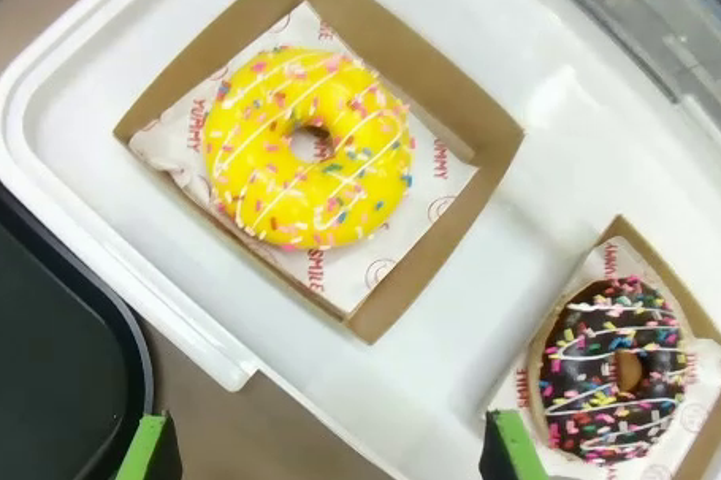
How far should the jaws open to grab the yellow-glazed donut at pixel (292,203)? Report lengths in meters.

0.087

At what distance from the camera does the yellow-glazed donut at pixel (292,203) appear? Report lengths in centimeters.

22.5

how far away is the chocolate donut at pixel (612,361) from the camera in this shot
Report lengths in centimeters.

23.6

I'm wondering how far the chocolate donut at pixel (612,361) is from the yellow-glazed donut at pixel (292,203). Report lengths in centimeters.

16.4

